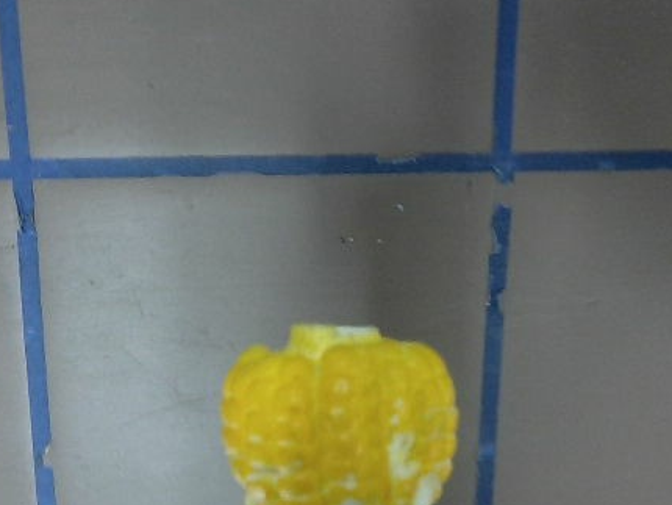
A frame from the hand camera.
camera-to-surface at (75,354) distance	400 millimeters.
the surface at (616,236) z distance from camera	418 millimeters.
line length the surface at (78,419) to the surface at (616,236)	324 millimeters.
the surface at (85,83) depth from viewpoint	374 millimeters.
